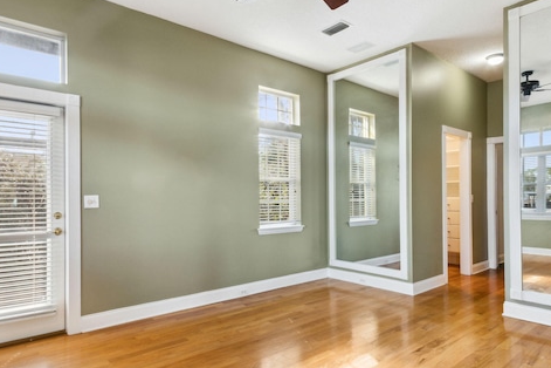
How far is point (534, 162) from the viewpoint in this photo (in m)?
3.49

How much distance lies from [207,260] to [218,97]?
6.41 ft

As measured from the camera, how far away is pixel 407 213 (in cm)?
447

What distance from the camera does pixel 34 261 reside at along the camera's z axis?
3.13 metres

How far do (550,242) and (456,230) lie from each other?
8.26 ft

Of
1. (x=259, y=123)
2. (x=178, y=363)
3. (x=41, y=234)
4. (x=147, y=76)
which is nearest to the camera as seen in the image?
(x=178, y=363)

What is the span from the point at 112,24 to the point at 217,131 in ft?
4.82

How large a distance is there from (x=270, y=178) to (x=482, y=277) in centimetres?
364

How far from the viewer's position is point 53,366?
2.59 meters

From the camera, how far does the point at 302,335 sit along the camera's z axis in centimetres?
310

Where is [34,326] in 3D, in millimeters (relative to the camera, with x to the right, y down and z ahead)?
(-2128, 1263, 3094)

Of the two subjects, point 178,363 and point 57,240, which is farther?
point 57,240

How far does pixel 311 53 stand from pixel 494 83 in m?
3.43

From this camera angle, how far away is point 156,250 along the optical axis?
374cm

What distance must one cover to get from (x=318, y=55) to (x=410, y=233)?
269cm

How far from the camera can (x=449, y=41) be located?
4473mm

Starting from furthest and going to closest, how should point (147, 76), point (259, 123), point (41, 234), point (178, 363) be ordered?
1. point (259, 123)
2. point (147, 76)
3. point (41, 234)
4. point (178, 363)

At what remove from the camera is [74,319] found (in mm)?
3220

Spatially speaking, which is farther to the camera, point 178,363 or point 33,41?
point 33,41

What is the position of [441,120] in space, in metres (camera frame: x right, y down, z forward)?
(2.38, -0.90, 5.00)

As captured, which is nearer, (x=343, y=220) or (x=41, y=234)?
(x=41, y=234)

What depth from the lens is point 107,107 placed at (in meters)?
3.53

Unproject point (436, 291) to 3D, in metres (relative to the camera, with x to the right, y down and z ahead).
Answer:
(2.16, 1.43, 4.53)
